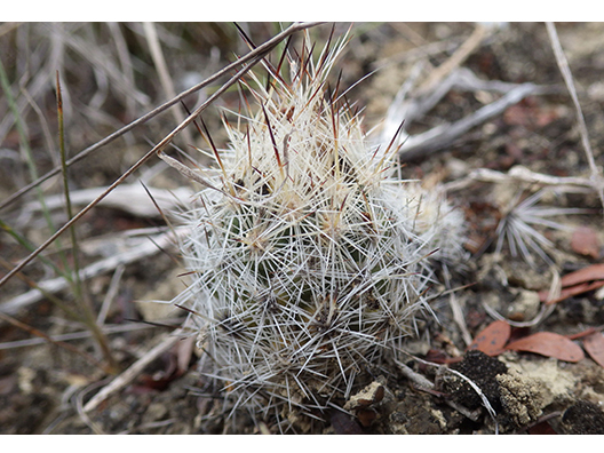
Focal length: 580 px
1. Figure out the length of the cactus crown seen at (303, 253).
about 0.080 m
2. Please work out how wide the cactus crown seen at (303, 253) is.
about 0.050 m
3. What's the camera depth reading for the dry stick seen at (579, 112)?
about 0.139 m
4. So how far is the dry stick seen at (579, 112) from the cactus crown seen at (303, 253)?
about 0.077 m
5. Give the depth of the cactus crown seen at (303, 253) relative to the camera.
about 0.114 m
